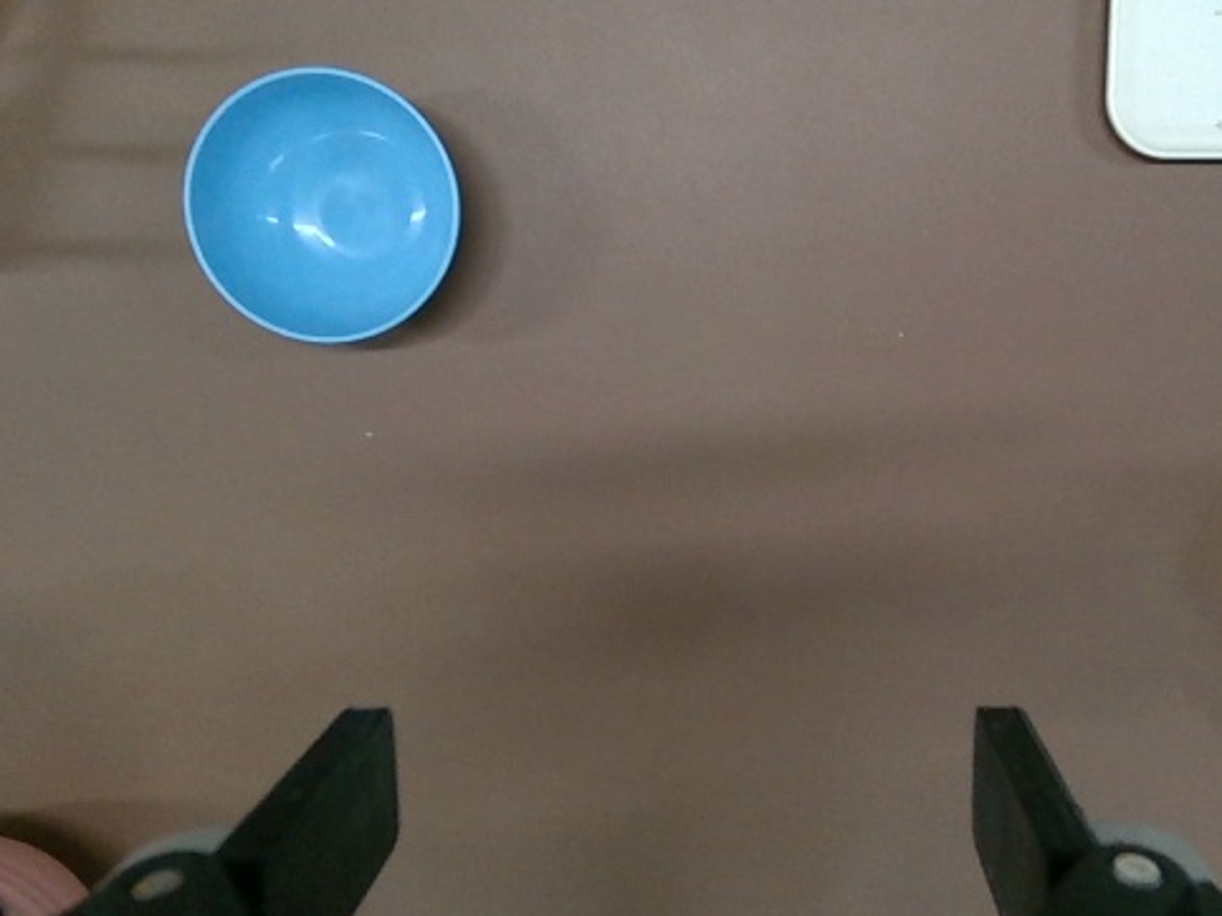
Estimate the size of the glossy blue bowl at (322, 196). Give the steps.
True size ≈ 12.9 cm
Edges: (185, 206), (459, 206)
Size in the image = 459 - 185 = 274 px
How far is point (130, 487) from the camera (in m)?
0.545
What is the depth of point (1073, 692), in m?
0.573
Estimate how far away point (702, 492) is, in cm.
55.4
